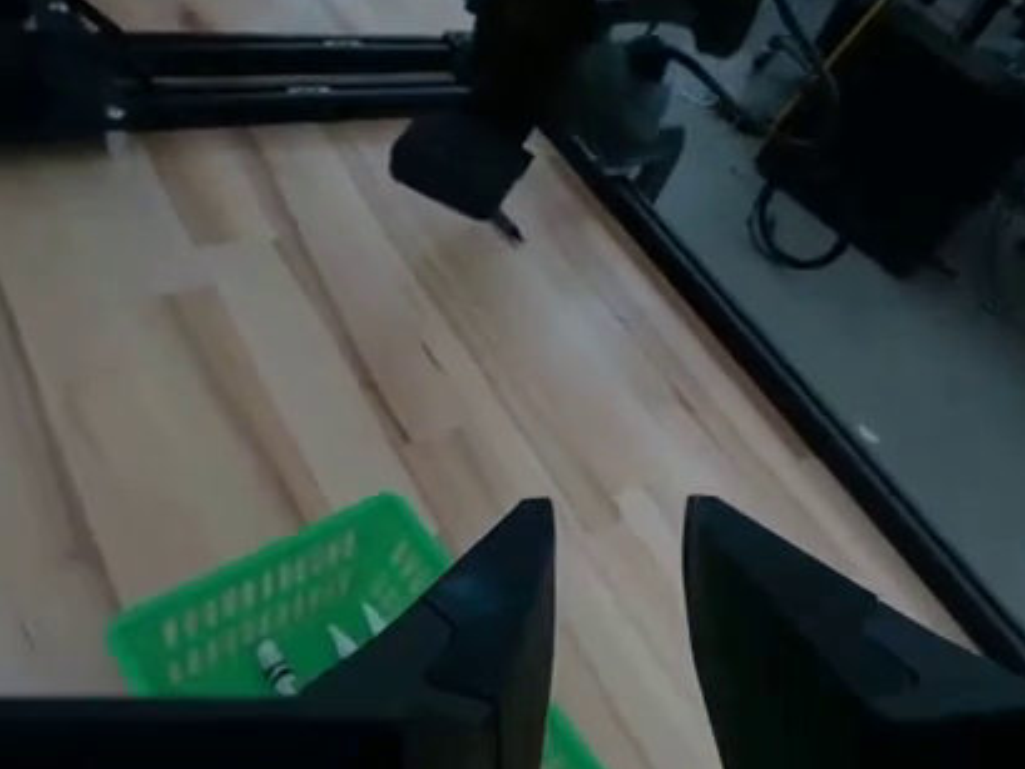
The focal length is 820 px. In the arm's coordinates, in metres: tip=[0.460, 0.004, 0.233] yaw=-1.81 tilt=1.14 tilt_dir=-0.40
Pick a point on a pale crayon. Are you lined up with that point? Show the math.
Pale crayon: at (269, 670)
Where the gripper would land if lowered vertically: below the image
Error right in the image ≈ -0.045 m
Error up in the image ≈ 0.074 m
Image right, in the arm's axes = (cos(yaw), sin(yaw)) = (cos(-1.81), sin(-1.81)) = (-0.237, -0.972)
Image up, in the arm's axes = (-sin(yaw), cos(yaw)) = (0.972, -0.237)
Move = error right · image right + error up · image up = -0.045 · (-0.237, -0.972) + 0.074 · (0.972, -0.237) = (0.083, 0.026) m
New position = tip + move = (0.460, 0.004) + (0.083, 0.026) = (0.543, 0.030) m
Length of the move = √(0.083² + 0.026²) = 0.087 m
Lined up (within 0.02 m)? 0.087 ≥ 0.02, so no
